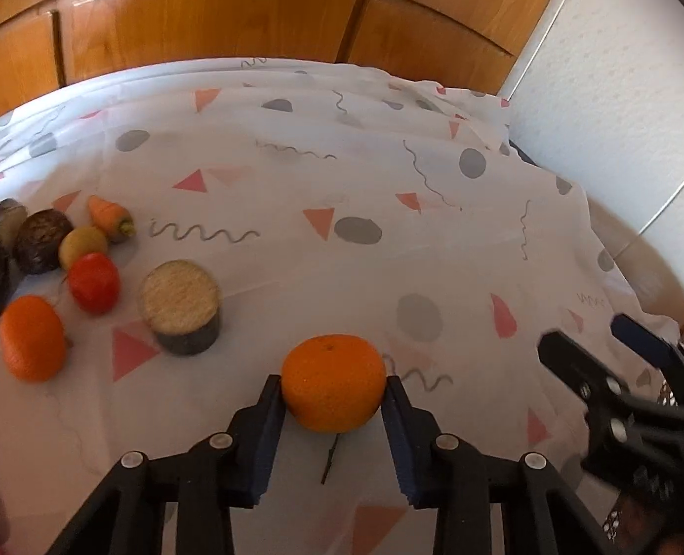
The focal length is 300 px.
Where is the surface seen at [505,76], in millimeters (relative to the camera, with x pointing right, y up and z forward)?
(355, 446, 482)

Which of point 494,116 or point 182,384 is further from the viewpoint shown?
point 494,116

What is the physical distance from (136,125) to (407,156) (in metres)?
0.249

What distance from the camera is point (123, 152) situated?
186 millimetres

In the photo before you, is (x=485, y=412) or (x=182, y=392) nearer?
(x=182, y=392)

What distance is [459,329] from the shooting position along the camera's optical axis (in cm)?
18.0

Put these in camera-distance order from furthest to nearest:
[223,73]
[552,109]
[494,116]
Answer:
[552,109]
[494,116]
[223,73]

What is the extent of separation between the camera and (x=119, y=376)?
0.108m

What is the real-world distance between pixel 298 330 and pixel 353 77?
0.389 m

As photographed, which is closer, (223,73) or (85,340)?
(85,340)

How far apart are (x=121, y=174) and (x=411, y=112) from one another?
0.308m

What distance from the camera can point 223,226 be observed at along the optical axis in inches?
6.95

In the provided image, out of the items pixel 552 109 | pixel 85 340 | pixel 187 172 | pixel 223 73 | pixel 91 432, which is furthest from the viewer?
pixel 552 109

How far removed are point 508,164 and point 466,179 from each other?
6.0 cm

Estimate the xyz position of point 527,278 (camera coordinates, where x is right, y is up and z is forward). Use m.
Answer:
(0.168, 0.002, 0.239)

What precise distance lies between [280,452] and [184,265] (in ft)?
0.305

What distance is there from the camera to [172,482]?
5.5 cm

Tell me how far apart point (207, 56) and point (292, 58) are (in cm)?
11.6

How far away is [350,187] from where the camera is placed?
0.232 metres

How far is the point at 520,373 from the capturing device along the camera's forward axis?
174mm

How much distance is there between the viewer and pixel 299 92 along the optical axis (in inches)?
10.30

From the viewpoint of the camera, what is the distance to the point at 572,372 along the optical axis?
0.319 feet

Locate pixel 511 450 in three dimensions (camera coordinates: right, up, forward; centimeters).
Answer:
(10.3, -10.0, 13.8)
